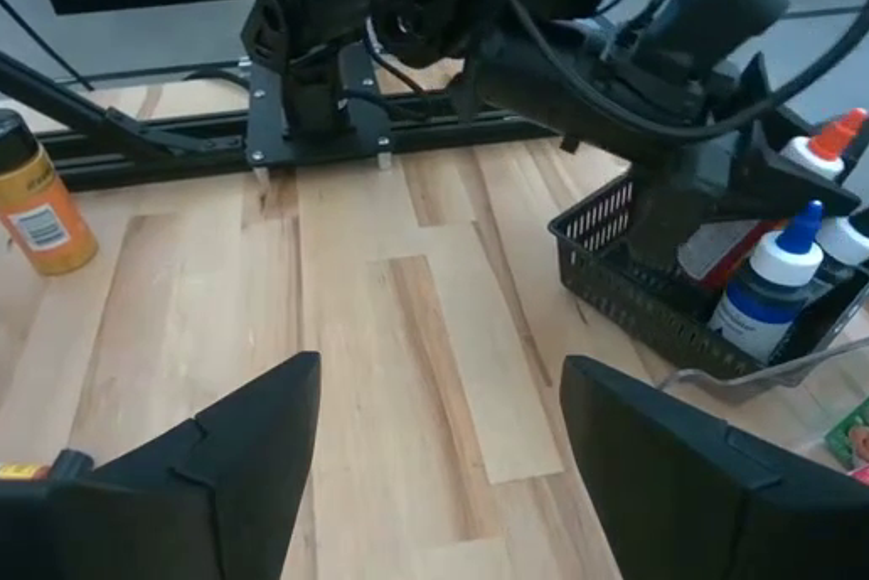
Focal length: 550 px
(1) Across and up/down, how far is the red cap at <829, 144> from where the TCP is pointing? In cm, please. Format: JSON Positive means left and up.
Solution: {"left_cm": -20.6, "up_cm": 2.3}
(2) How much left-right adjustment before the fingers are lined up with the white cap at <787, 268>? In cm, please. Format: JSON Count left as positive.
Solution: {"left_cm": -17.4}
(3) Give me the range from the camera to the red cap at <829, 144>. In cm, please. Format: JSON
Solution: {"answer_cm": 27.4}
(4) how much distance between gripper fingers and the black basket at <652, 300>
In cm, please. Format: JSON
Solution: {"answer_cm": 23.9}
